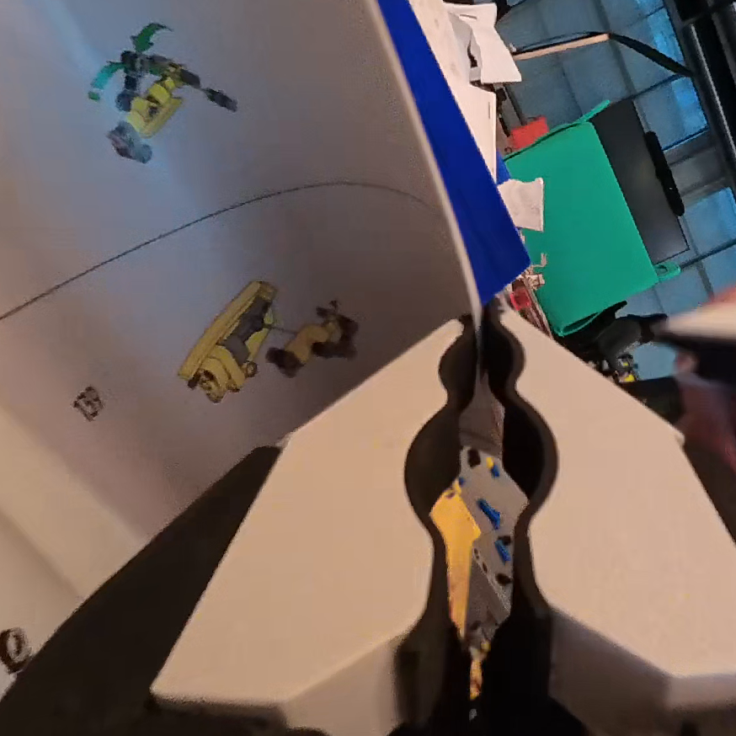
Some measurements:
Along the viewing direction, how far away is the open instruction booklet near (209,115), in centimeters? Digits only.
17
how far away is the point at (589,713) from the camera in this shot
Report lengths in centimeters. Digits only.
7
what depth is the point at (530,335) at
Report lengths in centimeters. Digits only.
12
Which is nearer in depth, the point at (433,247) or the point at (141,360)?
point at (433,247)
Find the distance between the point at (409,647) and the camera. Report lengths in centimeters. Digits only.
7
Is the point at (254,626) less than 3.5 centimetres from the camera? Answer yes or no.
No.
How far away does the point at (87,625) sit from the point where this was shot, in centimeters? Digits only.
8
